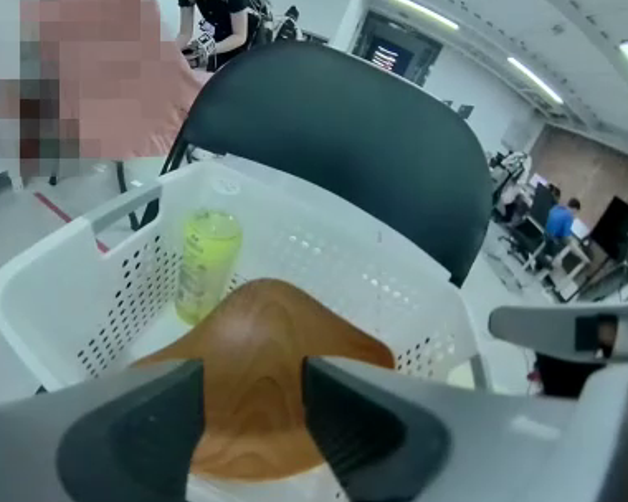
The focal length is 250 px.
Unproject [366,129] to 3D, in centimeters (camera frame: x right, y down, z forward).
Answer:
(7.0, -15.1, 30.1)

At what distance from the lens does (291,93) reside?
11.11 inches

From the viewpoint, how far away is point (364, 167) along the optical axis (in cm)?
31.3

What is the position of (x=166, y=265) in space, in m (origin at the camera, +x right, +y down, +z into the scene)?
(-0.170, 0.019, 0.256)

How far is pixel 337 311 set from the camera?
33.1cm

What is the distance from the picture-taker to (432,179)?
314 mm

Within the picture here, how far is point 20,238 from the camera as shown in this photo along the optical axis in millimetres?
523

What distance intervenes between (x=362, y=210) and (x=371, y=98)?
0.15 meters

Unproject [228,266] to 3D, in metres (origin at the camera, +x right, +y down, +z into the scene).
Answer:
(-0.090, 0.018, 0.254)

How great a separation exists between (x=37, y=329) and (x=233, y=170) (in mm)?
235

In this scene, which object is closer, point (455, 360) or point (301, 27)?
point (455, 360)

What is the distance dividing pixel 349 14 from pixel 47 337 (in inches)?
182.10

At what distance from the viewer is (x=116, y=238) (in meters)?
0.79

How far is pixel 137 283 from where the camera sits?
21.2 centimetres

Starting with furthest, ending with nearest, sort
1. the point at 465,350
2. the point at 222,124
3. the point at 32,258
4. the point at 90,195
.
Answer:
the point at 90,195 > the point at 222,124 > the point at 465,350 > the point at 32,258

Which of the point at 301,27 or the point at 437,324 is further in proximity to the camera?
the point at 301,27

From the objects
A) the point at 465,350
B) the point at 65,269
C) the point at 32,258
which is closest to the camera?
the point at 32,258

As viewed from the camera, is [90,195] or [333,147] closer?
[333,147]

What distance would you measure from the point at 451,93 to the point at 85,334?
6.64m

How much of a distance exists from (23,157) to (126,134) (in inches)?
35.88

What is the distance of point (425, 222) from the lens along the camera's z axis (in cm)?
32.5

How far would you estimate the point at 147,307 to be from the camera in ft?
0.84

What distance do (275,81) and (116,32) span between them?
21.75 inches
